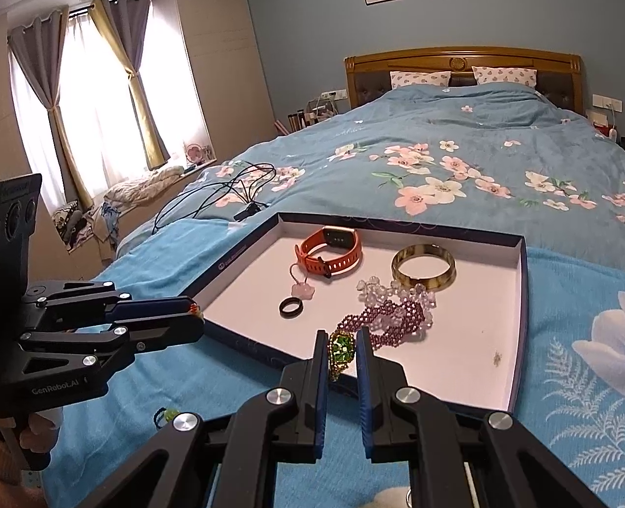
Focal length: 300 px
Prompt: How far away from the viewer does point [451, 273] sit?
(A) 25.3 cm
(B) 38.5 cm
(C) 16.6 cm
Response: A

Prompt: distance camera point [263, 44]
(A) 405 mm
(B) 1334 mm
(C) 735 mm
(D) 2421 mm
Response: D

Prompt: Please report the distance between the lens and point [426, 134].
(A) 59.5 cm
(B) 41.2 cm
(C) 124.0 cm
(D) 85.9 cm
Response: D

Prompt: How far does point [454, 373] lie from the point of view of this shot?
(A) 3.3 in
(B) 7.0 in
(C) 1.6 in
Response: B

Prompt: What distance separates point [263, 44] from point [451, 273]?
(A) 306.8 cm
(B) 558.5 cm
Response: A

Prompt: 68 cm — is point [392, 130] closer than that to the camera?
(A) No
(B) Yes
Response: A

